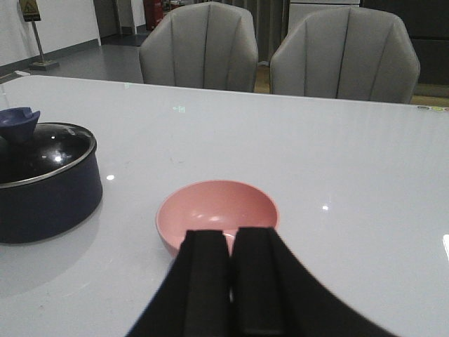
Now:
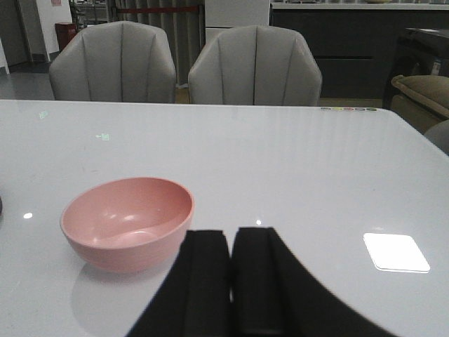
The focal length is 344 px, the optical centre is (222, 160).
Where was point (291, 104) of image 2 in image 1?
[380, 96]
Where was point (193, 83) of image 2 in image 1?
[275, 68]
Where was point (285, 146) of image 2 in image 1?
[375, 151]
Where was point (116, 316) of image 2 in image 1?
hidden
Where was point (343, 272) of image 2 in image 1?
[435, 308]
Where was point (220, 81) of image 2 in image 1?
[304, 66]
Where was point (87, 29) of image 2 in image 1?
[176, 10]
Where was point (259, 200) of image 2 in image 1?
[344, 212]
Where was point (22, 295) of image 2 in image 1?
[120, 282]
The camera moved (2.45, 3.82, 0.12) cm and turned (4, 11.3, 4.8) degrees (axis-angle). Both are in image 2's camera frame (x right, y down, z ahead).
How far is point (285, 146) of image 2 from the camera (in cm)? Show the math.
Match in image 1: (375, 151)
Lens distortion: small
Without the rotation = (375, 151) rotated by (-4, -11.3, -4.8) degrees = (299, 166)
Shift in y = 166 - 146 = 20 px
Pixels from centre = 166 - 160 = 6 px
Depth = (focal length × move down - pixels from centre × move ahead) / shift = (344 × 3.82 - 6 × 0.12) / 20 = (1314.08 - 0.72) / 20 = 1313.36 / 20 = 65.7 cm
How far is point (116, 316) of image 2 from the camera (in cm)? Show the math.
Match in image 1: hidden, so can't triangulate
Depth by eye ≈ 31.3 cm
